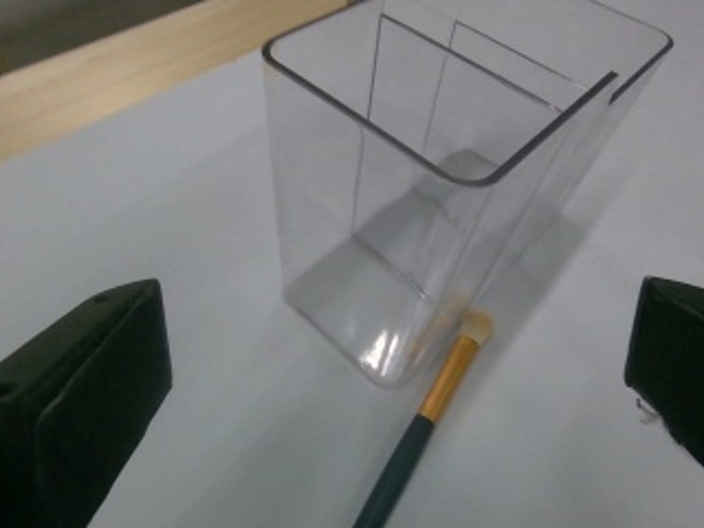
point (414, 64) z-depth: 0.134 m
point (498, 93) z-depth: 0.151 m
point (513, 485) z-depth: 0.153 m
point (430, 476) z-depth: 0.152 m
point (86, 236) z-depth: 0.195 m
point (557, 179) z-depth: 0.147 m
